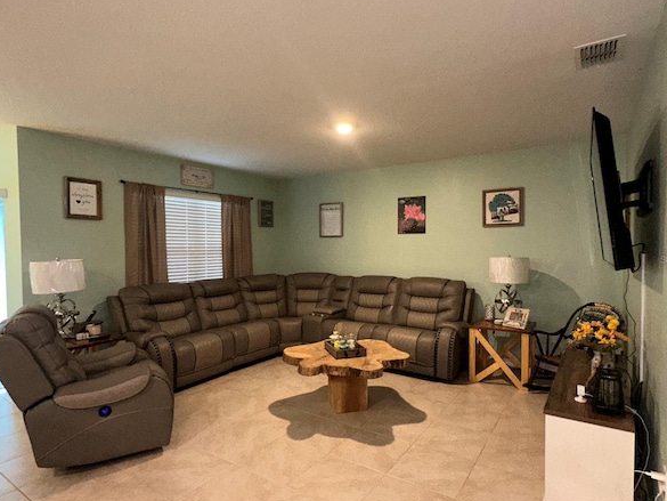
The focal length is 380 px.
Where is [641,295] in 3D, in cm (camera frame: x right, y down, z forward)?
(195, 28, 238)

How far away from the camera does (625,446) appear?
5.71 feet

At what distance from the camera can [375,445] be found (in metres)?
2.63

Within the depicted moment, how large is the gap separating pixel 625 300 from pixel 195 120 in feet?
13.0

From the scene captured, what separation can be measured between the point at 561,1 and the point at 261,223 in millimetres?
4738

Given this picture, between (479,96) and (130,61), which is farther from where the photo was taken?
(479,96)

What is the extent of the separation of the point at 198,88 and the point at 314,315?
3031 mm

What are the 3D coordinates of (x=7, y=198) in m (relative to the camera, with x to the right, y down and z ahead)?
(-3.03, -0.48, 3.59)

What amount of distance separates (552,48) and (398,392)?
9.68ft

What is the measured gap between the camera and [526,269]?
388 cm

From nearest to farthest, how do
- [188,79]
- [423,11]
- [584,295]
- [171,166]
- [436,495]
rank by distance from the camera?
[423,11]
[436,495]
[188,79]
[584,295]
[171,166]

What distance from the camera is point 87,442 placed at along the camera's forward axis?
2.33 m

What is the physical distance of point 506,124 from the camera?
3.37 m

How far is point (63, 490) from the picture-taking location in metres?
2.20

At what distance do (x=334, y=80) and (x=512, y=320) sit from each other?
114 inches

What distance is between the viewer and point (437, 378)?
3.86 meters

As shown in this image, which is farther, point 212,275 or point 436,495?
point 212,275

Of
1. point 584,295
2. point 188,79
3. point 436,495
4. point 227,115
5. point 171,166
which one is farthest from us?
point 171,166

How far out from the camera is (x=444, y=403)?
3331mm

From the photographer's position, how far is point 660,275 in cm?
181

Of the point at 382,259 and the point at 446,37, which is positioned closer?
the point at 446,37

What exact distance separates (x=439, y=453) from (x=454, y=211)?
9.70ft

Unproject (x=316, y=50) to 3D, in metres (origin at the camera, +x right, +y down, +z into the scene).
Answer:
(-0.09, -1.08, 2.09)
